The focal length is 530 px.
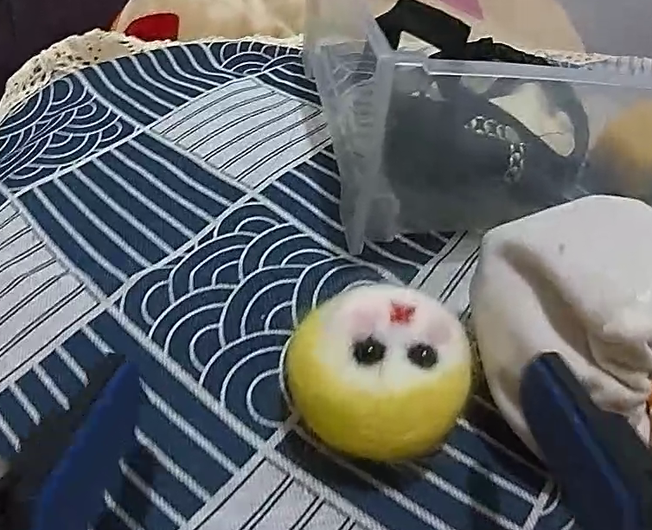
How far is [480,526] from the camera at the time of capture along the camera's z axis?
128 millimetres

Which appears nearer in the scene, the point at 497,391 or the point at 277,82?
the point at 497,391

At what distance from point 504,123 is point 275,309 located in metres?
0.10

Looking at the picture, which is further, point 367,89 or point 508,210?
point 508,210

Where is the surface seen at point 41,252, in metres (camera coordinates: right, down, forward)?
(-0.107, -0.003, 0.179)

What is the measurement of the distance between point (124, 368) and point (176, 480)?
4.6 centimetres

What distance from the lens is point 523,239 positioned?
0.14 meters

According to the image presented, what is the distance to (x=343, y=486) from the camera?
135 mm

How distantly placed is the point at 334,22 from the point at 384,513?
177 mm

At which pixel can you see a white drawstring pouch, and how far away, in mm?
[584, 298], 119 mm

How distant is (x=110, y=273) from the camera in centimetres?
17.7

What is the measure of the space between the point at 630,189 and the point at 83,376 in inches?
8.55

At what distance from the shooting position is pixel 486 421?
15.0cm

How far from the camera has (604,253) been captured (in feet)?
0.40

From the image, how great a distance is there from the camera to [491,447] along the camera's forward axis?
145 mm

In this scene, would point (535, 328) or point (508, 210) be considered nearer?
point (535, 328)

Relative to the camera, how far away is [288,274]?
0.18 m

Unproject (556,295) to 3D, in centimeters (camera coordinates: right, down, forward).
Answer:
(5.8, 0.8, 12.6)
